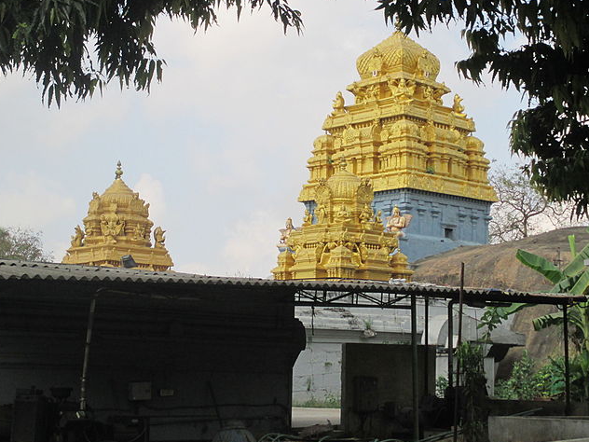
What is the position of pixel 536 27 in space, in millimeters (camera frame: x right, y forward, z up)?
(1980, 8582, 1583)

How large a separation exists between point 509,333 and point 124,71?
15787 millimetres

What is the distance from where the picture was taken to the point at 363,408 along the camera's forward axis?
16.2 metres

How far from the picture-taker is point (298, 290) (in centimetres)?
1448

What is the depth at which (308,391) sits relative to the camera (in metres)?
27.1

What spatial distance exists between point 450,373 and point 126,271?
582 cm

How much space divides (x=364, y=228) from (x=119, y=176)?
35.3 ft

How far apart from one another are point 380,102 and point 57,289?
32287 mm

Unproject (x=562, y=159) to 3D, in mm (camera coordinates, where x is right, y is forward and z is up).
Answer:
(2285, 8920, 521)

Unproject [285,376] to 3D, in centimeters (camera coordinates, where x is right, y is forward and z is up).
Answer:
(-14, 1624, -240)

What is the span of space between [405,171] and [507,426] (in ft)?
92.9

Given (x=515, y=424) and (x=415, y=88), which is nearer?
(x=515, y=424)

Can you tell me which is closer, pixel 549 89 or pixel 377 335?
pixel 549 89

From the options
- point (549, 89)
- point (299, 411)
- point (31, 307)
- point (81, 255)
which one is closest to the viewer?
point (549, 89)

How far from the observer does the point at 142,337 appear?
14607 millimetres

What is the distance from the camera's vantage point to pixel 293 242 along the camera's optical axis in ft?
125

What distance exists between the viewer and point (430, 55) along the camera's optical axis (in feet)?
151

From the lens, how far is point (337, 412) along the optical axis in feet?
79.8

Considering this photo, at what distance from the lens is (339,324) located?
88.1 feet

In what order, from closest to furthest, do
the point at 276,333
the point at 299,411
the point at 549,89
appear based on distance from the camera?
the point at 549,89
the point at 276,333
the point at 299,411

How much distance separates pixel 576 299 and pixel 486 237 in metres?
28.6

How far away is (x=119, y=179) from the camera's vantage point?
4179 centimetres
